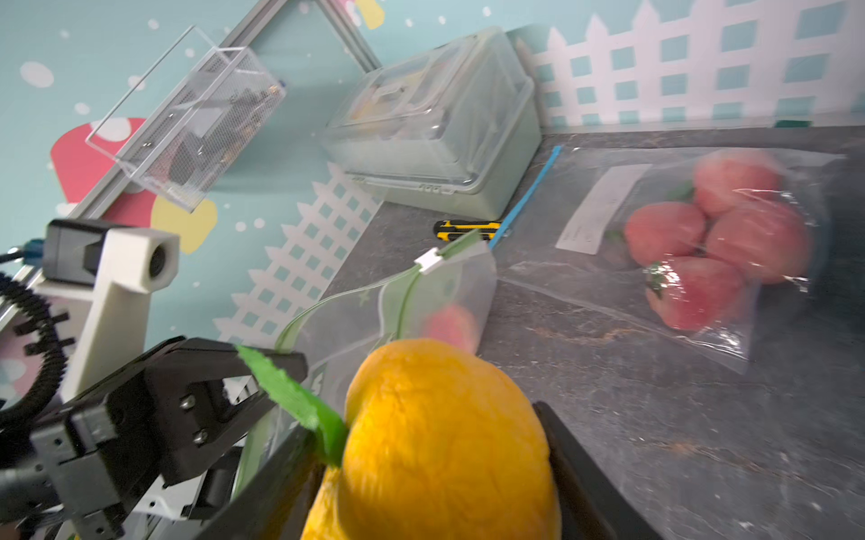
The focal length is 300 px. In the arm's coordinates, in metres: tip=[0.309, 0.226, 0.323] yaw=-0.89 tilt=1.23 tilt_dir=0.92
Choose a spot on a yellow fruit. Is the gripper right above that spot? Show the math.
Yellow fruit: at (446, 471)
Spot straight below the gripper: (427, 434)
Gap right in the picture ≈ 0.019 m
Gap up in the picture ≈ -0.013 m
Picture right, in the arm's axes = (cos(yaw), sin(yaw)) = (cos(-0.89), sin(-0.89)) = (0.629, -0.777)
Picture up, in the arm's axes = (-sin(yaw), cos(yaw)) = (0.777, 0.629)
Move = gap right * picture right + gap up * picture up = 0.019 * (0.629, -0.777) + (-0.013) * (0.777, 0.629) = (0.002, -0.023) m
Target = tip + move = (0.309, 0.226) + (0.002, -0.023) = (0.311, 0.203) m
Length of the move = sqrt(0.002^2 + (-0.023)^2) = 0.023 m
Lined up (within 0.02 m)? 0.023 >= 0.02, so no
